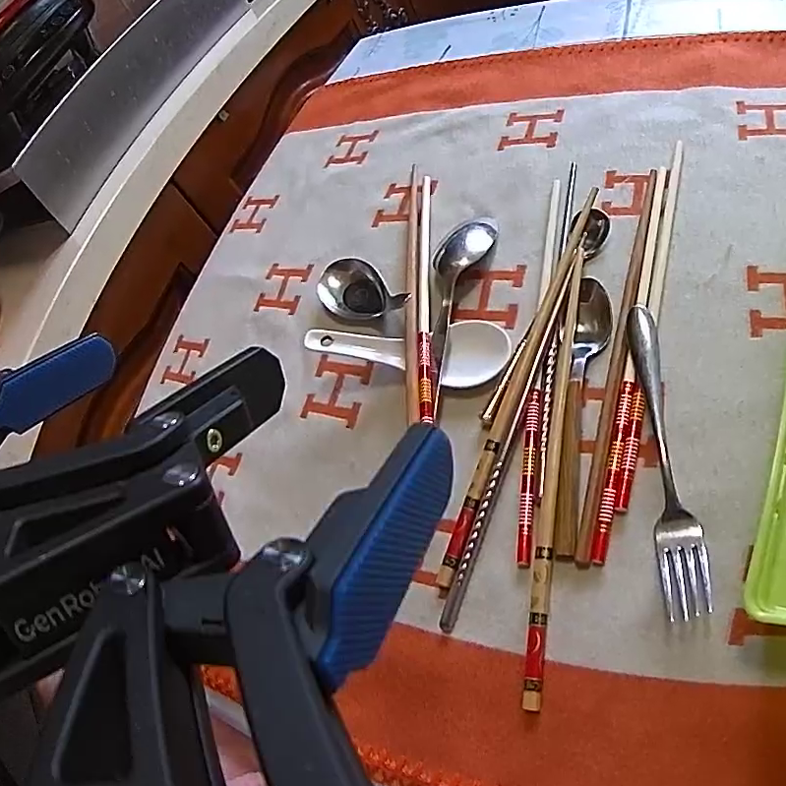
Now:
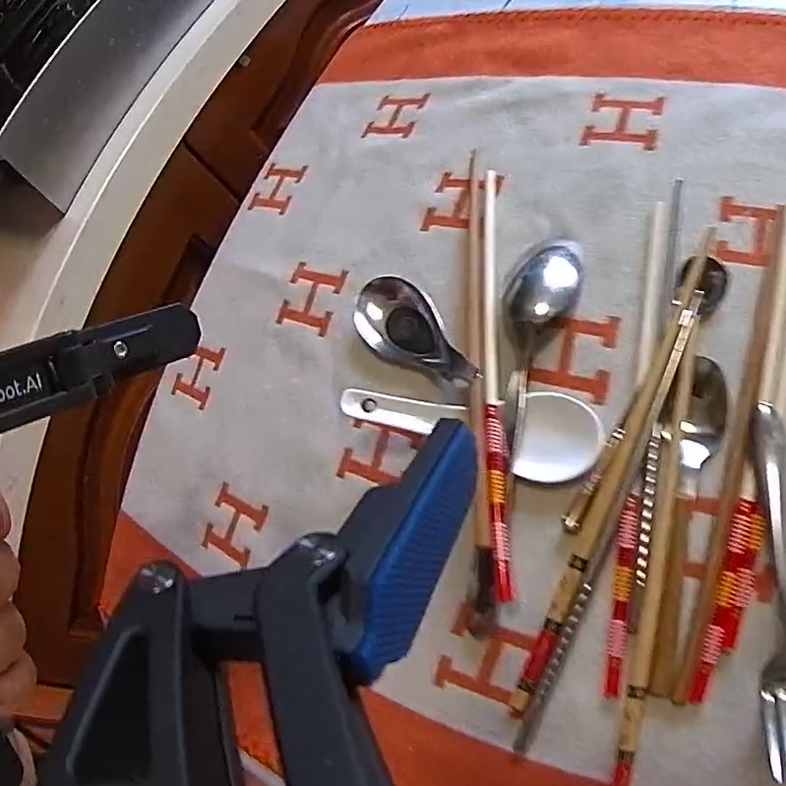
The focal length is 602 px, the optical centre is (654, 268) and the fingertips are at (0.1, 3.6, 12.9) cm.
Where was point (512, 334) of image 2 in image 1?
[441, 286]
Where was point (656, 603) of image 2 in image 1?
[557, 473]
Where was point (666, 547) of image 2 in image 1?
[563, 425]
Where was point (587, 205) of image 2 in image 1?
[502, 191]
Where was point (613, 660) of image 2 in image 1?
[523, 529]
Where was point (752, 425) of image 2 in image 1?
[630, 326]
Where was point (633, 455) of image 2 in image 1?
[534, 359]
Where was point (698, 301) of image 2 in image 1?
[585, 241]
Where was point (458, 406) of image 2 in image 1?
[397, 338]
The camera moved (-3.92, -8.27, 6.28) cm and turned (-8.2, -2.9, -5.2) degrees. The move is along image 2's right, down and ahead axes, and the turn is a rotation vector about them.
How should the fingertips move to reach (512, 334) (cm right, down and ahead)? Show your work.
Match in image 1: (441, 286)
Lens distortion: small
With the camera's turn undone = (441, 286) rotated by (8.2, 2.9, 5.2) degrees = (476, 182)
Shift in y = 182 − 334 = -152 px
Pixels from centre = 182 − 268 = -86 px
Depth = (focal length × move down − pixels from centre × move ahead) ÷ shift = (602 × (-8.27) − (-86) × 6.28) ÷ (-152) = (-4978.54 − (-540.08)) ÷ (-152) = -4438.46 ÷ (-152) = 29.2 cm
Right of the camera = (x − centre x) × depth ÷ focal length = (512 − 654) × 29.2 ÷ 602 = -6.9 cm
Down from the camera = (y − centre y) × depth ÷ focal length = (334 − 268) × 29.2 ÷ 602 = 3.2 cm
Offset = (right, down, depth) − fingertips = (-6.9, 3.2, 29.2) − (0.1, 3.6, 12.9) = (-7.0, -0.4, 16.3) cm
Would closing now pinch that exact spot? no
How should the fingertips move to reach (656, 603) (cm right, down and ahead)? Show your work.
Match in image 1: (557, 473)
Lens distortion: too large to triangulate
Estimated depth ≈ 21.4 cm
Right of the camera ≈ 0.1 cm
Down from the camera ≈ 13.4 cm
Offset = (right, down, depth) − fingertips = (0.1, 13.4, 21.4) − (0.1, 3.6, 12.9) = (0.0, 9.8, 8.5) cm
Would closing now pinch that exact spot? no
